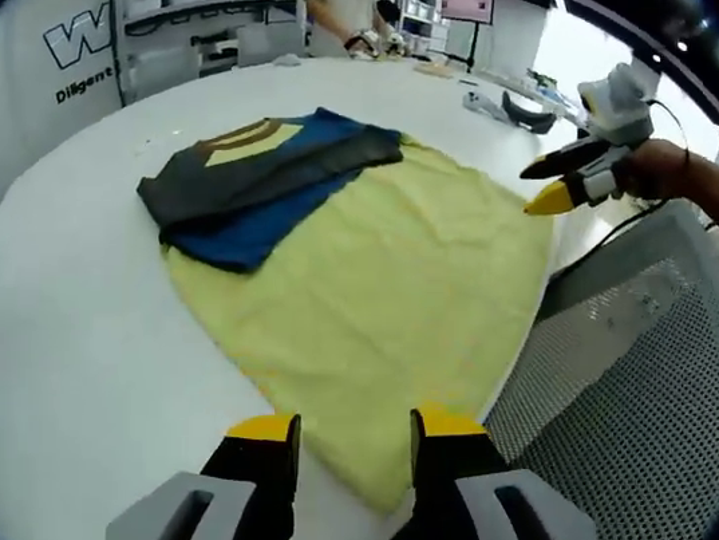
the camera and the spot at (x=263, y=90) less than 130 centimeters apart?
Yep.
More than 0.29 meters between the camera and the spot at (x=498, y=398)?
Nope.
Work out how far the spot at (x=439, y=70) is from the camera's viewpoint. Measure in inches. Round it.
Approx. 42 inches.
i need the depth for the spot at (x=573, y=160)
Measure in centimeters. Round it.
Approx. 24 centimeters.
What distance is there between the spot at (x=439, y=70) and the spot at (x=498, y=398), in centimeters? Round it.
Approx. 142 centimeters.
